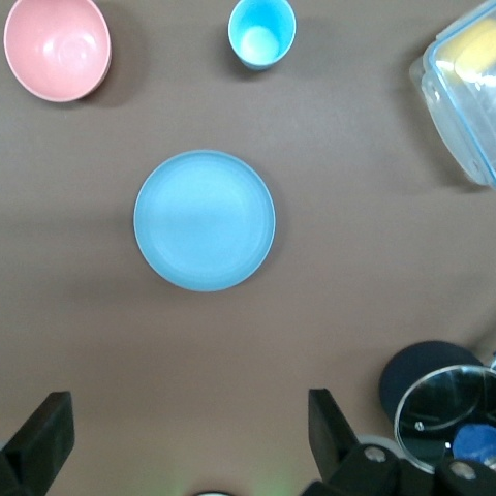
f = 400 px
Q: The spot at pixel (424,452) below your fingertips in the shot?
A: Yes.
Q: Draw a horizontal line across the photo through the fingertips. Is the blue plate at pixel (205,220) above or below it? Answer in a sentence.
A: In the photo, the blue plate at pixel (205,220) is above the fingertips.
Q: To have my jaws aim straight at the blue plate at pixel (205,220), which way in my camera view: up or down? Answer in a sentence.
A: The gripper should go up.
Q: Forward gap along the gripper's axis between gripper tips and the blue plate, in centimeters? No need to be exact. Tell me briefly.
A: Close to 43cm.
